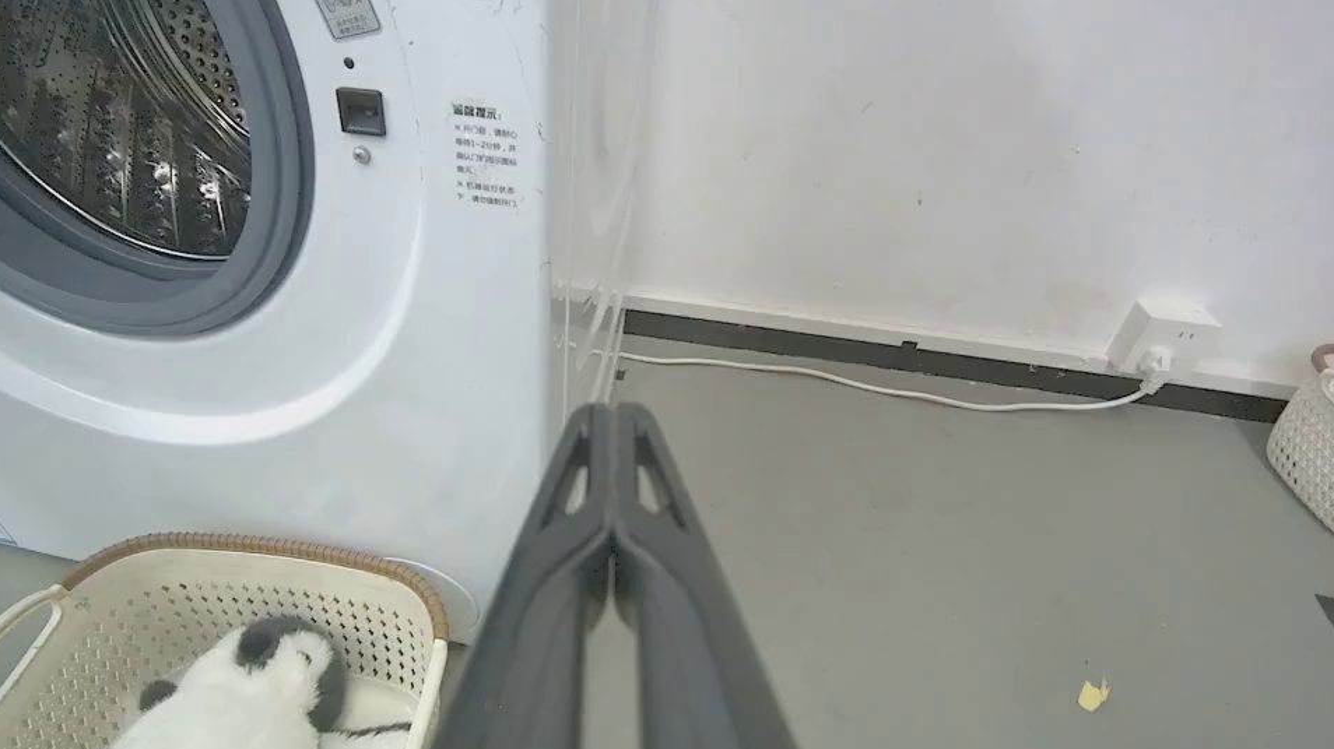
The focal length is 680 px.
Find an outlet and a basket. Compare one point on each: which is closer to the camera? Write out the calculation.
Outlet: pixel (1166, 324), depth ≈ 81.9 cm
Basket: pixel (172, 587), depth ≈ 54.0 cm
Comparison: 54.0 < 81.9
Closer: basket
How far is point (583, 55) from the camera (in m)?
0.35
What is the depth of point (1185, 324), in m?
0.81
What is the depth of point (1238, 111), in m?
0.70
